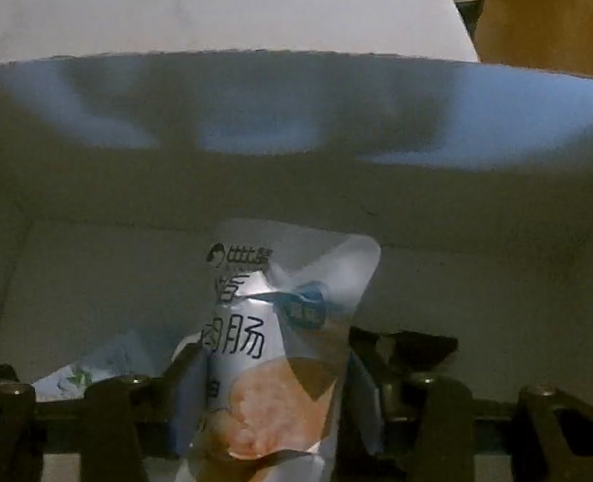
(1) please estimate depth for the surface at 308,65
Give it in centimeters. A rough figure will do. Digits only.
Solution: 16
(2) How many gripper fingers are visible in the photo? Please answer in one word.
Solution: Two
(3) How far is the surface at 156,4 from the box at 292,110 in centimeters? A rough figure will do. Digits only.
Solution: 24
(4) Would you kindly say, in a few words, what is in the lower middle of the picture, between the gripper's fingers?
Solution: A shiny food packet with Chinese writing
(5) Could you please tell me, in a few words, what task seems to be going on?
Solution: Gripping a snack packet in a box
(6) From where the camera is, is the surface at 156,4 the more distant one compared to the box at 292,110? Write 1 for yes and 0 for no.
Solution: 1
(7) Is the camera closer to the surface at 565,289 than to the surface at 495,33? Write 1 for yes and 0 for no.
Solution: 1
